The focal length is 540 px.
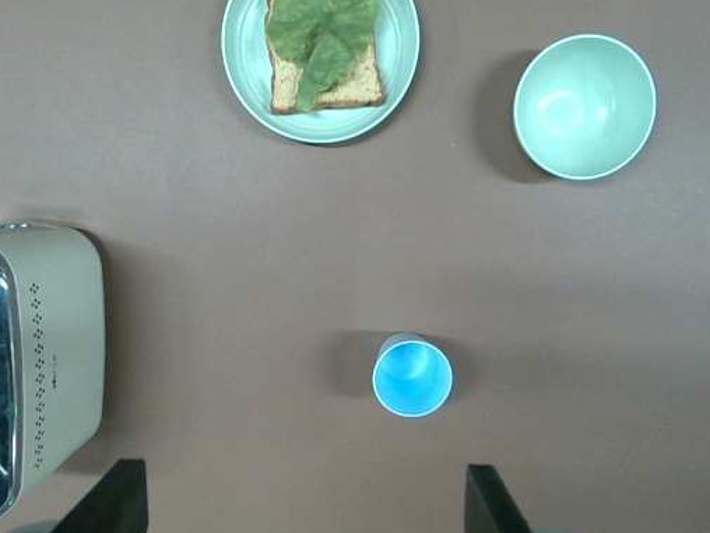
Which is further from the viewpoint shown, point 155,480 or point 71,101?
point 155,480

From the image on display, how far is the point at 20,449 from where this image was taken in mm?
447

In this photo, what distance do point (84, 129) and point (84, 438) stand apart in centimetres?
33.4

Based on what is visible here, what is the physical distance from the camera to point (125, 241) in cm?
59.2

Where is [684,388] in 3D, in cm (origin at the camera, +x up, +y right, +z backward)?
(-13.7, 37.1, -61.1)

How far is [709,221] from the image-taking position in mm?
592

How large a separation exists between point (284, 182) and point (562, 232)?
30.6 centimetres

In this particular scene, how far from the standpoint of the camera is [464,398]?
61.1 centimetres

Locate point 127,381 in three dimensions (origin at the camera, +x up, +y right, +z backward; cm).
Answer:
(-13.1, -26.0, -60.8)

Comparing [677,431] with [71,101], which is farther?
[677,431]

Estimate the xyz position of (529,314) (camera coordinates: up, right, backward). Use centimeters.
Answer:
(-5.3, 19.2, -60.2)

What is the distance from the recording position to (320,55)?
53.5 cm

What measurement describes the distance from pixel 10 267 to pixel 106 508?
38.6cm

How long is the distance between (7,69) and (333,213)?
1.246ft

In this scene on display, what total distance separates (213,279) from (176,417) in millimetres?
168

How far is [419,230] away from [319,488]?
0.321 meters

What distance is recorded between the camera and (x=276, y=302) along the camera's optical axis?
600 mm

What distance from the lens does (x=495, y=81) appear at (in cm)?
57.7

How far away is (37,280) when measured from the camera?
1.522 ft

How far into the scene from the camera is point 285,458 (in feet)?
2.028
